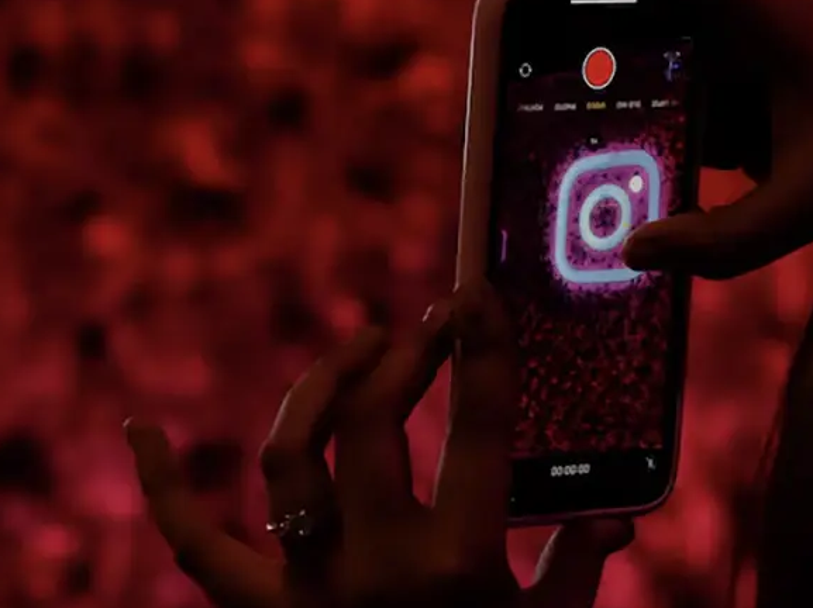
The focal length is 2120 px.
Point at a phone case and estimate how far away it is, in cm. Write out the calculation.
Position in the image: (485, 173)
Edge pixels: (476, 0), (582, 515)
Span in pixels = √((582 - 476)² + (515 - 0)²) = 526 px
Actual span ≈ 14.1 cm
Distance = focal length · actual span / span in pixels = 2120 · 14.1 / 526 = 56.8 cm
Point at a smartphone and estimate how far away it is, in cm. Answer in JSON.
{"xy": [572, 225], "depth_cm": 58.8}
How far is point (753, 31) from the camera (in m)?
0.554
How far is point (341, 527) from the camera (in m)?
0.512
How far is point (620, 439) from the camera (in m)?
0.607
